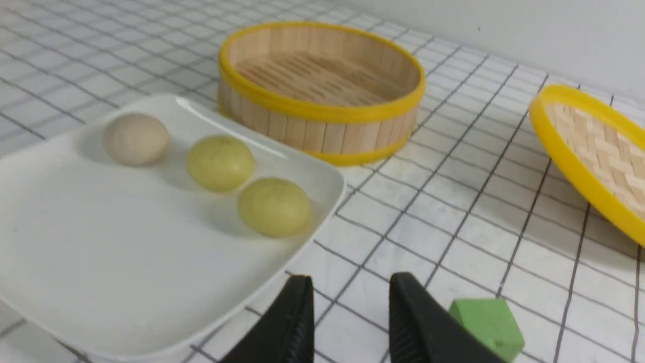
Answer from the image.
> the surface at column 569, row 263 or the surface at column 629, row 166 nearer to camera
the surface at column 569, row 263
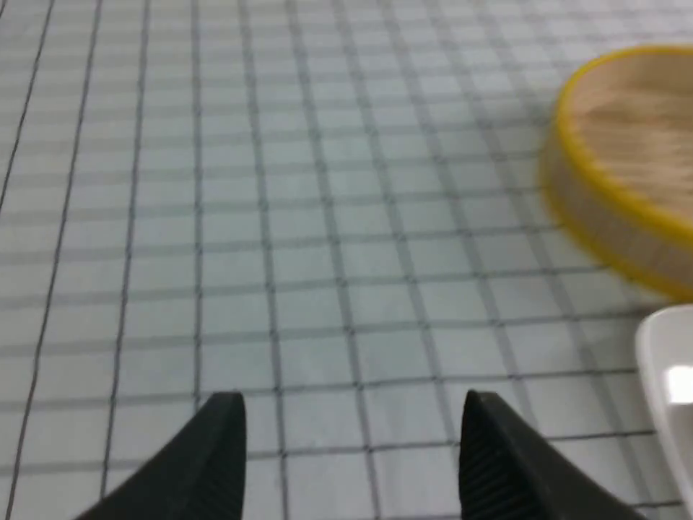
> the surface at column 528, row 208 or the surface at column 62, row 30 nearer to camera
the surface at column 528, row 208
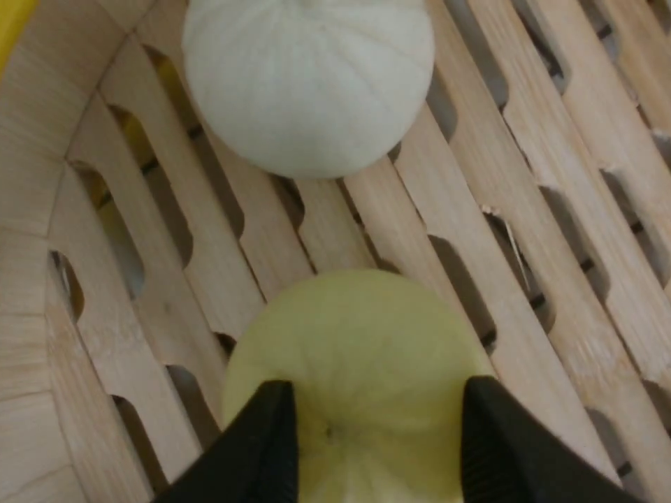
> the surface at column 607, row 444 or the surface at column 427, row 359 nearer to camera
the surface at column 427, row 359
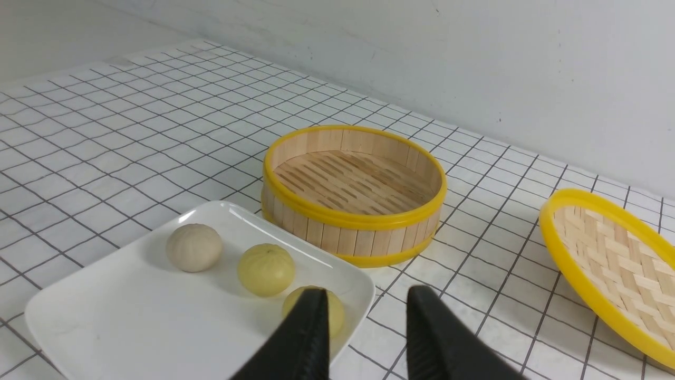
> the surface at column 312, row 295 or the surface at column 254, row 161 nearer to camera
the surface at column 312, row 295
